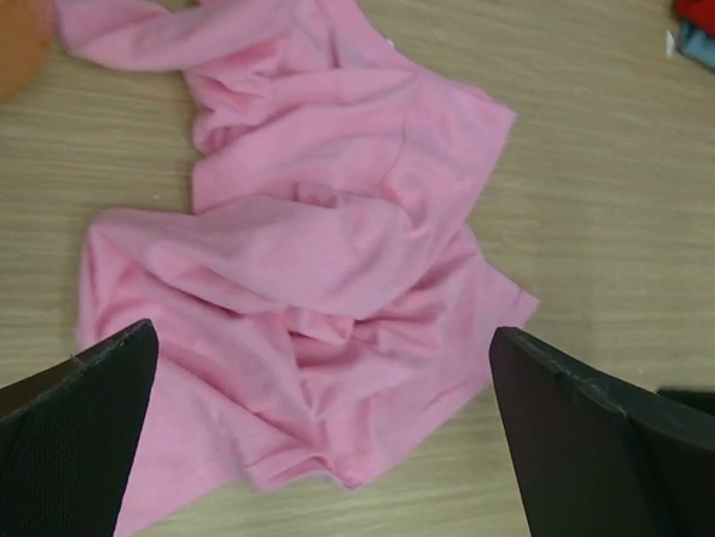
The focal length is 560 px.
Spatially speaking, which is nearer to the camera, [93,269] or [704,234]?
[93,269]

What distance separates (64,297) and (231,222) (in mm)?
121

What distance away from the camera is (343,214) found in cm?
38.6

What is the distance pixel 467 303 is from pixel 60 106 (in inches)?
13.22

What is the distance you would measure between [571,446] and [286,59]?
386 millimetres

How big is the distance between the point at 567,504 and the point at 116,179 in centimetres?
35.6

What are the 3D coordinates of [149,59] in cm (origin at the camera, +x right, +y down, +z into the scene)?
(-13.4, -13.4, 35.3)

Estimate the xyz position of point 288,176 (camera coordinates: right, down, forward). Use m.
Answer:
(-0.050, -0.066, 0.403)

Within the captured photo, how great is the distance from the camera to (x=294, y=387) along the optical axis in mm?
369

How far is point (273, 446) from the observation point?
382 mm

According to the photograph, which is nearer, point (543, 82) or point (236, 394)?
point (236, 394)

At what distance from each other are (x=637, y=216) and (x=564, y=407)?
1.756ft

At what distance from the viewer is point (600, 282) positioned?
1.801ft

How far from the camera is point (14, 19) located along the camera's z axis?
238 mm

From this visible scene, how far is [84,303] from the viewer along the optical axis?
13.75 inches

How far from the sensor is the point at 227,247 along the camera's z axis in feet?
1.14

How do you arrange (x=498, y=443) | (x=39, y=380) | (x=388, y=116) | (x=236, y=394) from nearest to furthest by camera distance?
1. (x=39, y=380)
2. (x=236, y=394)
3. (x=388, y=116)
4. (x=498, y=443)

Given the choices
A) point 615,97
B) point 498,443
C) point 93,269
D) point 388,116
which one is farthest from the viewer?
point 615,97

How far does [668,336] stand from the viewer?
22.96 inches

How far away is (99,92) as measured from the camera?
374 mm

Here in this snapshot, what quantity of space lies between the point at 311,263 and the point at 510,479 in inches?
11.11

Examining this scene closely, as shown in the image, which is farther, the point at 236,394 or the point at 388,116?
the point at 388,116

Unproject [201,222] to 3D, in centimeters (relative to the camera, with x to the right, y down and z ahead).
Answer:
(-10.4, -3.1, 37.1)
